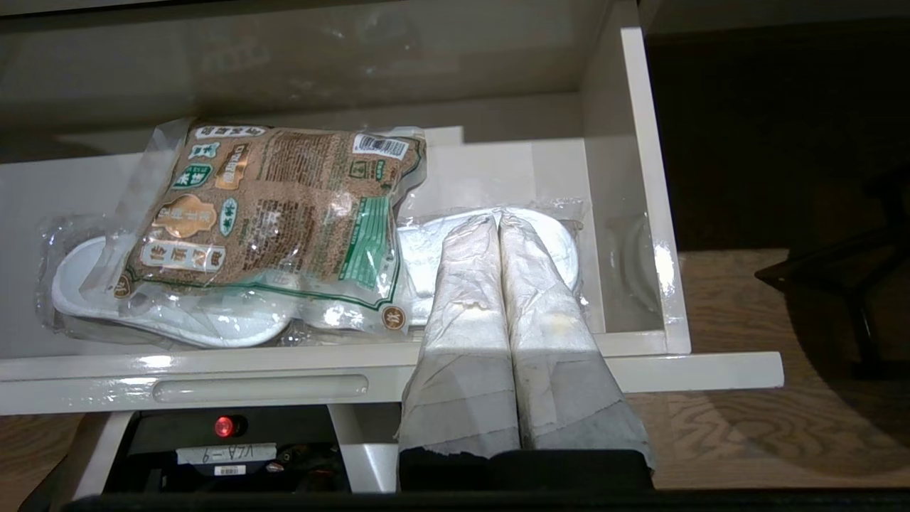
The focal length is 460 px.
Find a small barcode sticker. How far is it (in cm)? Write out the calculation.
Position in the image: (371, 144)
Endpoints: (353, 142), (407, 150)
Size in the image = sqrt((407 - 353)**2 + (150 - 142)**2) = 55 px
True size ~ 5.6 cm
Depth = focal length * true size / size in the image = 460 * 5.6 / 55 = 46.8 cm
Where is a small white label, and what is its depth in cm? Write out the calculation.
Position in the image: (210, 132)
Endpoints: (195, 133), (265, 129)
Size in the image = sqrt((265 - 195)**2 + (133 - 129)**2) = 70 px
True size ~ 7.9 cm
Depth = focal length * true size / size in the image = 460 * 7.9 / 70 = 51.9 cm
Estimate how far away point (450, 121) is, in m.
0.518
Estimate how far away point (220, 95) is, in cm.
48.7
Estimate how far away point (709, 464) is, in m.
0.810
